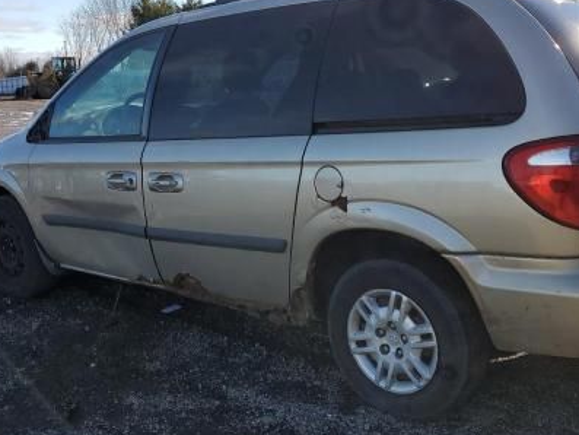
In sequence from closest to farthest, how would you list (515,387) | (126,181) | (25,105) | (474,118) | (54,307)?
(474,118) → (515,387) → (126,181) → (54,307) → (25,105)

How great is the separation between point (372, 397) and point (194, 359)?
1.23 meters

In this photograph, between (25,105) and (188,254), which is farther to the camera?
(25,105)

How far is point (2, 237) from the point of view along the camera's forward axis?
17.6 ft

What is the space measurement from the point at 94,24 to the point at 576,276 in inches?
2628

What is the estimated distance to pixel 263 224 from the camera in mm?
3431

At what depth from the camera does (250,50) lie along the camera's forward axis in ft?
11.9

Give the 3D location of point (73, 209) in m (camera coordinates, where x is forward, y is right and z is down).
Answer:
(4.53, -1.38, -0.05)

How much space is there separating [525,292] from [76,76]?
130 inches

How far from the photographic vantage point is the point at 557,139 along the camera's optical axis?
252 centimetres

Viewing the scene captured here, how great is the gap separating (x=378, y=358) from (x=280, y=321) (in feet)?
2.13

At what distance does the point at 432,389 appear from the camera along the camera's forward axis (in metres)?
3.03

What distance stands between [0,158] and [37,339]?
1.42 m

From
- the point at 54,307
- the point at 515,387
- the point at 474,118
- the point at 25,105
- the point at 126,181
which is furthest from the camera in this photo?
the point at 25,105

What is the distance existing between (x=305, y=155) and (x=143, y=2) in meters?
55.2

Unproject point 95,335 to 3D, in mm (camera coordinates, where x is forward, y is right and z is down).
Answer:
(4511, -1240, 752)

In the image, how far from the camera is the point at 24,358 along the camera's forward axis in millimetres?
4230

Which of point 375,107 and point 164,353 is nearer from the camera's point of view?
point 375,107

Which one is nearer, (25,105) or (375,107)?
(375,107)

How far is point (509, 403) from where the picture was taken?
3255 mm

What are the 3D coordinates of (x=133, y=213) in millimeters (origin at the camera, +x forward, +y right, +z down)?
(4111, -912, -22)

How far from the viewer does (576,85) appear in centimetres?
258

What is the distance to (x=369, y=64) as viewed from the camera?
3102mm
